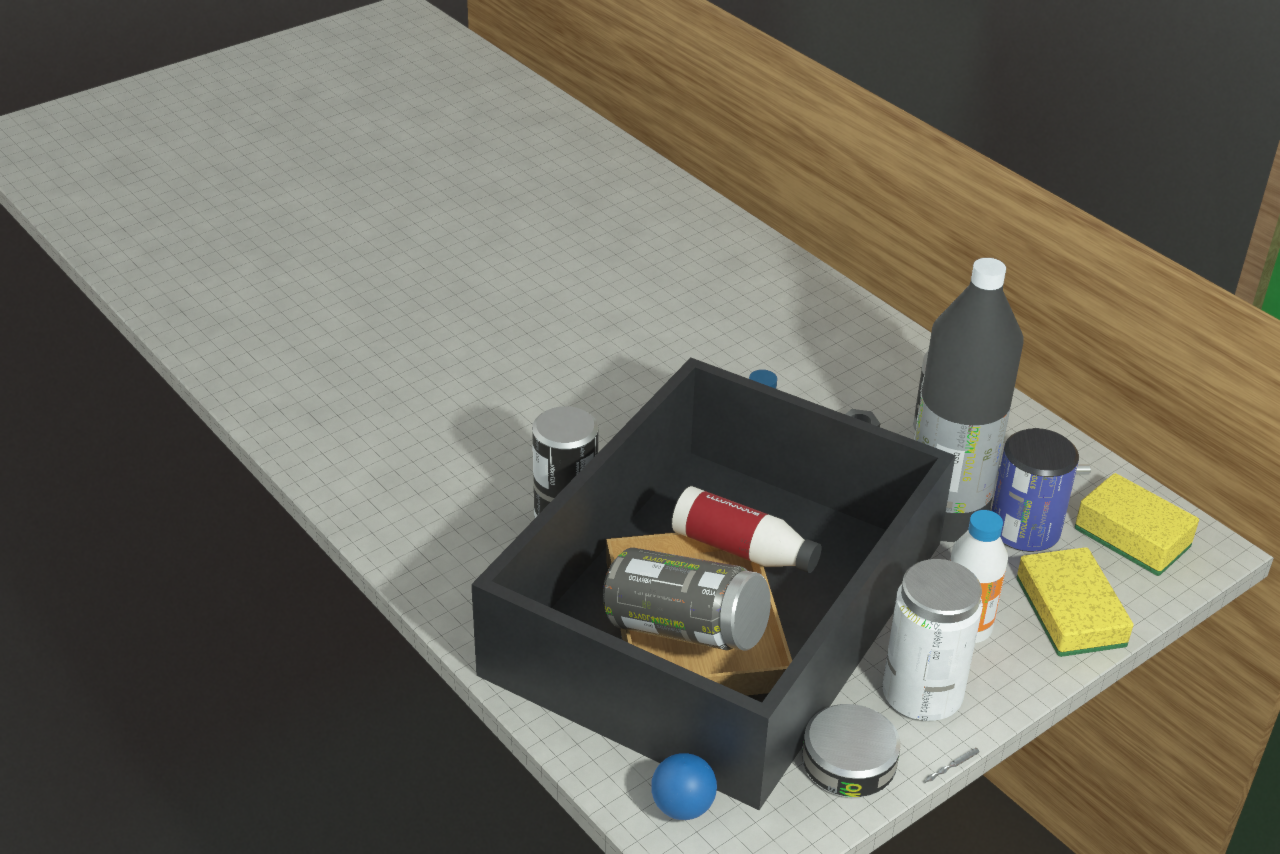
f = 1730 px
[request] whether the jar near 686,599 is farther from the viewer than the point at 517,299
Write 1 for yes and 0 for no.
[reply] 0
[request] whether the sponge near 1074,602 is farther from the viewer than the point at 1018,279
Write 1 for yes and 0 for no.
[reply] 0
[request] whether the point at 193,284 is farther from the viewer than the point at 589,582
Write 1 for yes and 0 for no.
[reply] 1
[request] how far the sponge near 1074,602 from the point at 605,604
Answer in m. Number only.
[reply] 0.46
